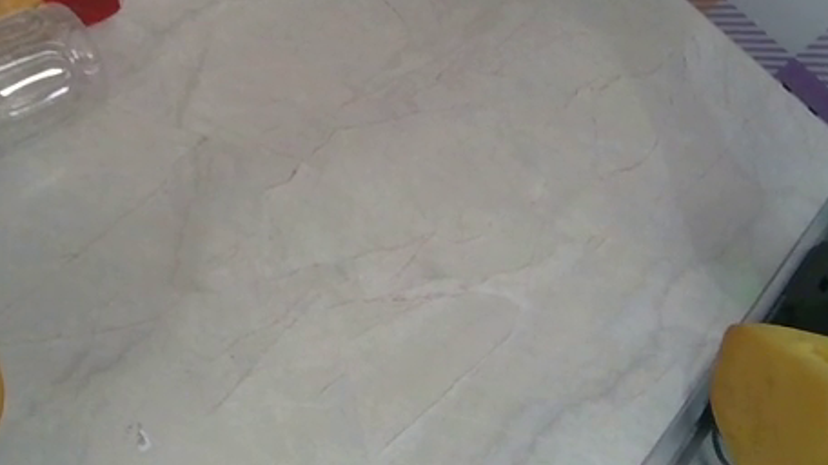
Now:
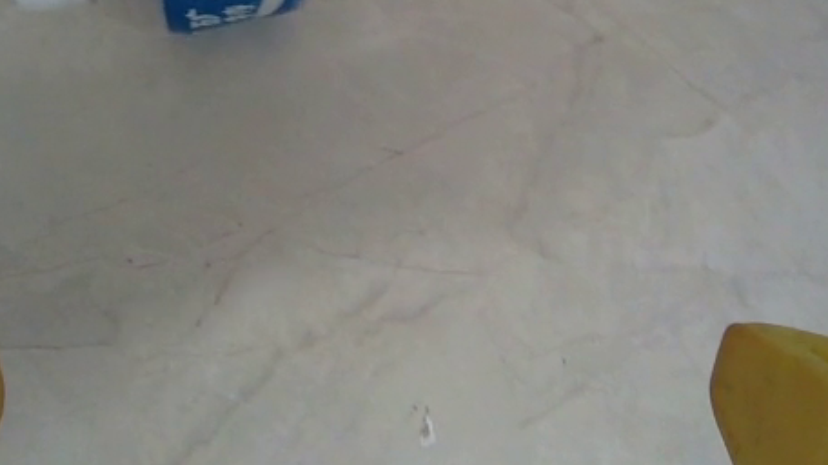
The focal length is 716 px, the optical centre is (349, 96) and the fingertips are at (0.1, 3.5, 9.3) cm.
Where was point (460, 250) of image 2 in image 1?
[138, 307]
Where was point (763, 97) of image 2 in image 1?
[325, 146]
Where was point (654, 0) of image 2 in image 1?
[238, 105]
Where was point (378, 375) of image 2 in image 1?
[95, 414]
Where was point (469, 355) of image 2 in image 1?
[162, 376]
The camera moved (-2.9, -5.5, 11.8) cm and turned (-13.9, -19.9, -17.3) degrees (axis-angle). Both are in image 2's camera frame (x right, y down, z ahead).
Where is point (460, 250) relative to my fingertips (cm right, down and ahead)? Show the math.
Same point in image 1: (138, 307)
Lens distortion: small
With the camera's turn undone = (138, 307) rotated by (13.9, 19.9, 17.3) degrees = (369, 93)
Parallax in y = 93 − 250 = -157 px
Pixels from centre = 93 − 96 = -3 px
Depth = (focal length × move down − pixels from centre × move ahead) ÷ parallax = (716 × (-5.5) − (-3) × 11.8) ÷ (-157) = (-3938 − (-35.4)) ÷ (-157) = -3902.6 ÷ (-157) = 24.9 cm
Right of the camera = (x − centre x) × depth ÷ focal length = (460 − 349) × 24.9 ÷ 716 = 3.9 cm
Down from the camera = (y − centre y) × depth ÷ focal length = (250 − 96) × 24.9 ÷ 716 = 5.4 cm
Offset = (right, down, depth) − fingertips = (3.9, 5.4, 24.9) − (0.1, 3.5, 9.3) = (3.8, 1.9, 15.6) cm
Is that point where the fingertips would close? no
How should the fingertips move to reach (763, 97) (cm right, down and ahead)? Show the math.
Same point in image 1: (325, 146)
Lens distortion: small
With the camera's turn undone = (325, 146) rotated by (13.9, 19.9, 17.3) degrees = (593, 0)
Parallax in x = 593 − 763 = -170 px
Pixels from centre = 593 − 349 = 244 px
Depth = (focal length × move right − pixels from centre × move ahead) ÷ parallax = (716 × (-2.9) − 244 × 11.8) ÷ (-170) = (-2076.4 − 2879.2) ÷ (-170) = -4955.6 ÷ (-170) = 29.2 cm
Right of the camera ≈ 17.1 cm
Down from the camera ≈ 0.0 cm
Offset = (right, down, depth) − fingertips = (17.1, 0.0, 29.2) − (0.1, 3.5, 9.3) = (17.0, -3.5, 19.9) cm
Is that point where the fingertips would close? no
